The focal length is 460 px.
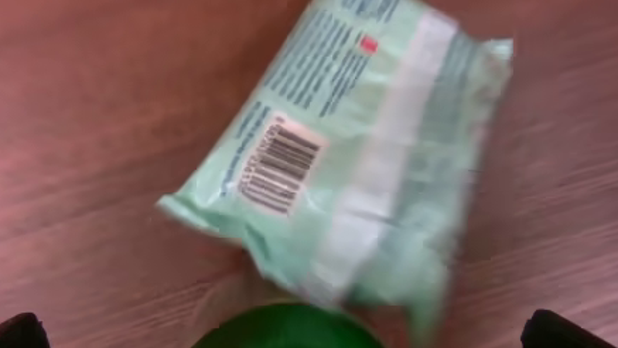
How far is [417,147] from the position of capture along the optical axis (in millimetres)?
154

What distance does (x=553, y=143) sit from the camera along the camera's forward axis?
0.643 ft

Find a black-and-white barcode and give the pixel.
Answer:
[276,164]

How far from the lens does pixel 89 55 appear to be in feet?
0.563

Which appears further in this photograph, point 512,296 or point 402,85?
point 512,296

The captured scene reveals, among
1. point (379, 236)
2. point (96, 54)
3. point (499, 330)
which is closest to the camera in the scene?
point (379, 236)

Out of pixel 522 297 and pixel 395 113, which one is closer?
pixel 395 113

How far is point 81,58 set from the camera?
17.1 centimetres

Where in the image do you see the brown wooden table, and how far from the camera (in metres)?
[3,89], 0.167 metres

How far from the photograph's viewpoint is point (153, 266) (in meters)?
0.174

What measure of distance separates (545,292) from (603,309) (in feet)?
0.091

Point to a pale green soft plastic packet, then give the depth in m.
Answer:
[379, 119], 0.152 m

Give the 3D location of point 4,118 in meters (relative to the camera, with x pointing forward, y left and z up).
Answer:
(0.167, 0.115, 0.021)

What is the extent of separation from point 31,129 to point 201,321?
9.8 cm

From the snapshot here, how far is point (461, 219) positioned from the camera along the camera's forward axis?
0.624ft

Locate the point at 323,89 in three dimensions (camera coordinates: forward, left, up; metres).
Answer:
(0.151, -0.004, 0.027)

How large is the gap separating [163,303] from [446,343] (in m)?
0.115

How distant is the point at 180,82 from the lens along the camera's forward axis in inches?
6.92

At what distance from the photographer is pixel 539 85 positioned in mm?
195

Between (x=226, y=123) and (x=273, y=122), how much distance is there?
3.6 centimetres
